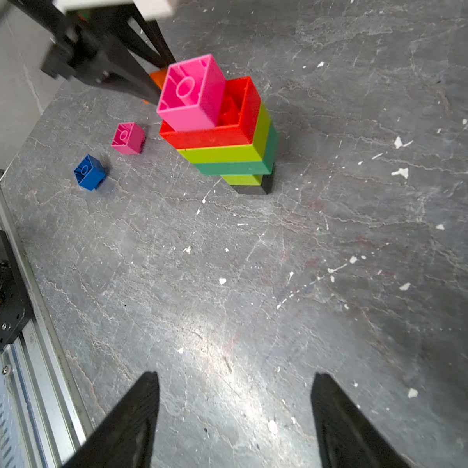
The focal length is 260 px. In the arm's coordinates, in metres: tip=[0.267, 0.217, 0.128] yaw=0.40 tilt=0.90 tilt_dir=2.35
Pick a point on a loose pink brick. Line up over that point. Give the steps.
Loose pink brick: pixel (128, 137)
Spot straight below the gripper: (307, 360)
Offset right in the image ≈ -0.205 m
Offset up in the image ≈ 0.237 m
Image right, in the arm's axes = (cos(yaw), sin(yaw)) = (cos(0.40), sin(0.40)) = (0.921, 0.389)
Image up, in the arm's axes = (-sin(yaw), cos(yaw)) = (-0.389, 0.921)
Move = offset right × image right + offset up × image up = -0.205 × (0.921, 0.389) + 0.237 × (-0.389, 0.921) = (-0.281, 0.139) m
Target = tip + move = (0.267, 0.217) + (-0.281, 0.139) = (-0.014, 0.356) m
Distance to move = √((-0.281)² + 0.139²) = 0.313 m
Lined up to begin with (within 0.02 m)? 0.313 ≥ 0.02, so no
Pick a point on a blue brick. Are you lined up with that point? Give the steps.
Blue brick: pixel (89, 172)
Spot straight below the gripper: (307, 360)
Offset right in the image ≈ -0.268 m
Offset up in the image ≈ 0.206 m
Image right, in the arm's axes = (cos(yaw), sin(yaw)) = (cos(0.40), sin(0.40)) = (0.921, 0.389)
Image up, in the arm's axes = (-sin(yaw), cos(yaw)) = (-0.389, 0.921)
Move = offset right × image right + offset up × image up = -0.268 × (0.921, 0.389) + 0.206 × (-0.389, 0.921) = (-0.327, 0.085) m
Target = tip + move = (0.267, 0.217) + (-0.327, 0.085) = (-0.060, 0.302) m
Distance to move = √((-0.327)² + 0.085²) = 0.338 m
Lined up (within 0.02 m)? 0.338 ≥ 0.02, so no
